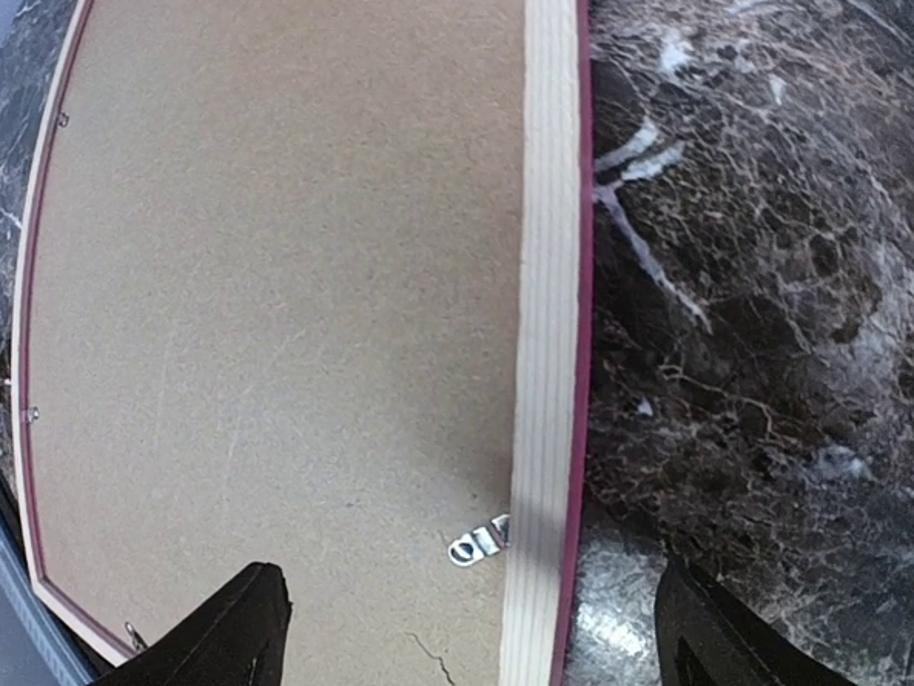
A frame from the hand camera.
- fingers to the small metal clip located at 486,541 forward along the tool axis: 3.3 centimetres.
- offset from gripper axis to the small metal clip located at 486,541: Right 0.4 centimetres / down 2.2 centimetres.
